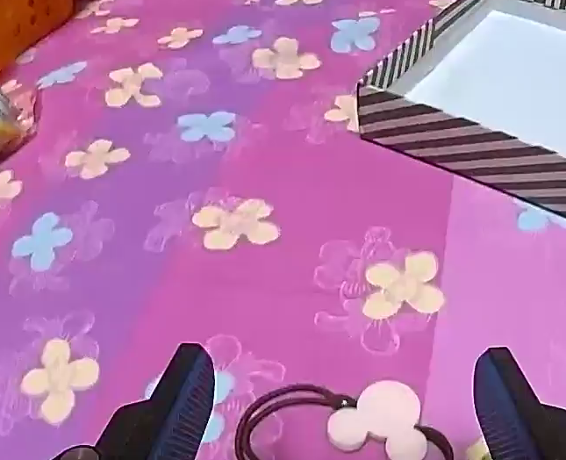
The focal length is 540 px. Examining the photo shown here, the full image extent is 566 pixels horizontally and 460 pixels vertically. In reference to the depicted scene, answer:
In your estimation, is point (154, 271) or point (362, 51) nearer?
point (154, 271)

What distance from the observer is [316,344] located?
0.217 m

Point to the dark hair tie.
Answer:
[343,459]

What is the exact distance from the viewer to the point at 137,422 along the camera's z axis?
0.297 feet

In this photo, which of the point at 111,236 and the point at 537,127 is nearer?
the point at 111,236

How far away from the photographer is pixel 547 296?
0.716 ft

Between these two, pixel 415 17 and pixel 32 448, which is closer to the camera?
pixel 32 448

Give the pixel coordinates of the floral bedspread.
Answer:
(218, 146)

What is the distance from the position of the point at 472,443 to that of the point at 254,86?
26.8cm

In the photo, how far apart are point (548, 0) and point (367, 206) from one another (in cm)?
26.8

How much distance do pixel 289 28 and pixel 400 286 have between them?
268 millimetres

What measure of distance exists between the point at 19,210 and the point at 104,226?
67 millimetres

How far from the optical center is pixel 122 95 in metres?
0.364

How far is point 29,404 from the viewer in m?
0.209

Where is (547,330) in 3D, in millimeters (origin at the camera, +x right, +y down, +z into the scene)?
(111, 43, 206)

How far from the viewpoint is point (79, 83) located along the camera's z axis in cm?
37.3

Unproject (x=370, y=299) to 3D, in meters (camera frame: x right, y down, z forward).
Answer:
(0.038, 0.030, 0.230)

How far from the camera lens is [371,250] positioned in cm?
24.9

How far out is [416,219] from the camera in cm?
26.0
